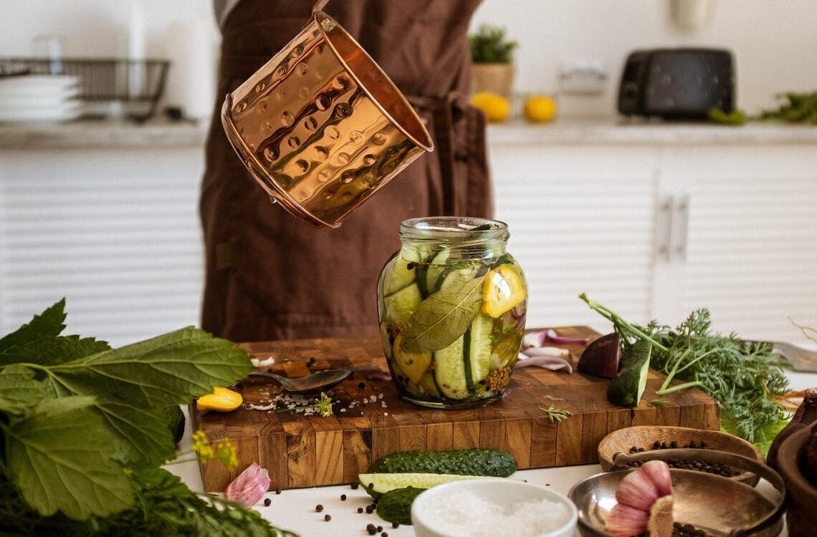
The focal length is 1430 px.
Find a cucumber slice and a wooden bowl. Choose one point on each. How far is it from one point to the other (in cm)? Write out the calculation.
Cucumber slice: pixel (407, 480), depth ≈ 110.9 cm
Wooden bowl: pixel (676, 437), depth ≈ 116.8 cm
Gap in the image plane ≈ 22.2 cm
Depth gap = 116.8 - 110.9 = 5.9 cm
Straight-line distance = √(gap in the image plane² + depth gap²) = √(22.2² + 5.9²) = 23.0 cm
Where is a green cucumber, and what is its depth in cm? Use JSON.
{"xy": [448, 462], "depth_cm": 112.9}
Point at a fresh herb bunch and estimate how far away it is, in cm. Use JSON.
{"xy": [715, 369], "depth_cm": 127.5}
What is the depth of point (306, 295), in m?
1.647
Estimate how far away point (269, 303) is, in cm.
164.5
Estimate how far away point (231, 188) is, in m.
1.639
